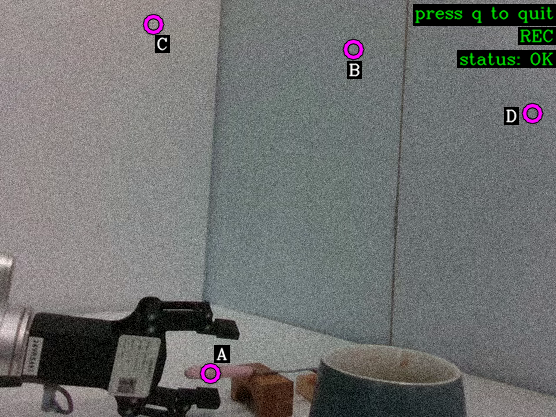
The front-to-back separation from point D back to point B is 173 mm.
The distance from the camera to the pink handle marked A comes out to 417 mm.
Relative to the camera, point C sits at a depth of 859 mm.
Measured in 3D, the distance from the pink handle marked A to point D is 432 mm.
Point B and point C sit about 336 mm from each other.
